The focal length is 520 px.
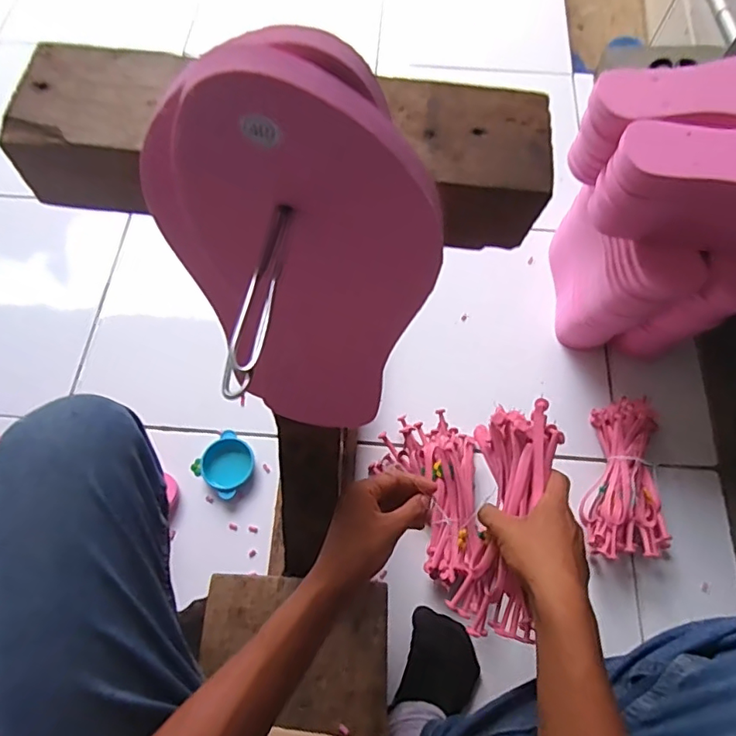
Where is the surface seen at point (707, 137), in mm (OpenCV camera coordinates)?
(338, -229, 519)

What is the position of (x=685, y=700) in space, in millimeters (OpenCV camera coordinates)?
(208, 219, 343)

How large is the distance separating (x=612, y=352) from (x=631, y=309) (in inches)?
6.44

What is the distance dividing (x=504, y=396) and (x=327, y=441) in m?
0.36

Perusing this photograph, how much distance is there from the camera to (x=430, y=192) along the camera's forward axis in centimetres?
17.6

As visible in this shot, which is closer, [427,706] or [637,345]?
[427,706]

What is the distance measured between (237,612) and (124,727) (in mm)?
207

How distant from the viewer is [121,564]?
1.216 feet

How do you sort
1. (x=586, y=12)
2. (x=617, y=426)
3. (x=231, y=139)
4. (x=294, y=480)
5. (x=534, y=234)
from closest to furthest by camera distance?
1. (x=231, y=139)
2. (x=294, y=480)
3. (x=617, y=426)
4. (x=534, y=234)
5. (x=586, y=12)

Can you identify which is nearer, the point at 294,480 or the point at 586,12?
the point at 294,480

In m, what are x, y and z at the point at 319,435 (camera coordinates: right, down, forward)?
(-0.046, 0.064, 0.496)

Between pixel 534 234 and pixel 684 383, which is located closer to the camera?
pixel 684 383

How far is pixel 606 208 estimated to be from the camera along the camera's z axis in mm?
572

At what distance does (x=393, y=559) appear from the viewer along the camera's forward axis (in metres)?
0.68

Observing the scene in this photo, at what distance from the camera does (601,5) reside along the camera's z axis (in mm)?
1328

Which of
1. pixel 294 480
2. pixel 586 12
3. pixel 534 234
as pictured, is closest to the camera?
pixel 294 480

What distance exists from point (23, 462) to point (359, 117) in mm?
346

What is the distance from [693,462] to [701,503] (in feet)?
0.18

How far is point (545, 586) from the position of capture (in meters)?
0.39

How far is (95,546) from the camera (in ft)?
1.18

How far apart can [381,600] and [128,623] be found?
0.932ft

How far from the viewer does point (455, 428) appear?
730 mm

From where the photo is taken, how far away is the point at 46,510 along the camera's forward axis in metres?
0.35
